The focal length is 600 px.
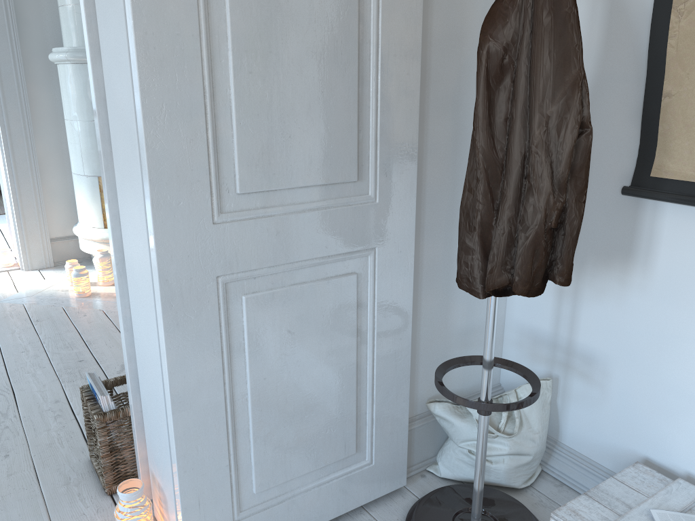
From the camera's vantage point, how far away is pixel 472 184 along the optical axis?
1.30 metres

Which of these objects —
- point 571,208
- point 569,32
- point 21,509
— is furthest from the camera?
point 21,509

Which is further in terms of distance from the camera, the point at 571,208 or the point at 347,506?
the point at 347,506

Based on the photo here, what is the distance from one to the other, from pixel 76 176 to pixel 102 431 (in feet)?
7.78

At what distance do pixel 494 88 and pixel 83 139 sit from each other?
297cm

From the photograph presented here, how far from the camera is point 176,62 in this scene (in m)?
1.11

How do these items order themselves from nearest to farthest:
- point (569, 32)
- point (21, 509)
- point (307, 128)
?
point (569, 32)
point (307, 128)
point (21, 509)

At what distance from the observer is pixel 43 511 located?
1702mm

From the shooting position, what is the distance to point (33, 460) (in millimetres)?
1932

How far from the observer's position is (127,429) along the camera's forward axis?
176 cm

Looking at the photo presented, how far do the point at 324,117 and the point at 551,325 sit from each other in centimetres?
99

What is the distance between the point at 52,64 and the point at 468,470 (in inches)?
136

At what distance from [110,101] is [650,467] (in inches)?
64.9

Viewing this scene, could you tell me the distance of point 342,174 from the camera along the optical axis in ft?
4.52

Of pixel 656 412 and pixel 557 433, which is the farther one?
pixel 557 433

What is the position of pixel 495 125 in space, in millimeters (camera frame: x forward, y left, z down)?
(1199, -296, -291)

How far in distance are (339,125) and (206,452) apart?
0.79m

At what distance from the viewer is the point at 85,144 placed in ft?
11.5

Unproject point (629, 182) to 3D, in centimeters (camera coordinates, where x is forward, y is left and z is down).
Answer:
(155, -73, -23)

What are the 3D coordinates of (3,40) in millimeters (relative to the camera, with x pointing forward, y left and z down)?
(3494, 1996, -1343)

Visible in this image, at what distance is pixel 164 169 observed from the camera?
115 cm

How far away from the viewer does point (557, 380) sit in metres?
1.85

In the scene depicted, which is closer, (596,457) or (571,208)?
(571,208)
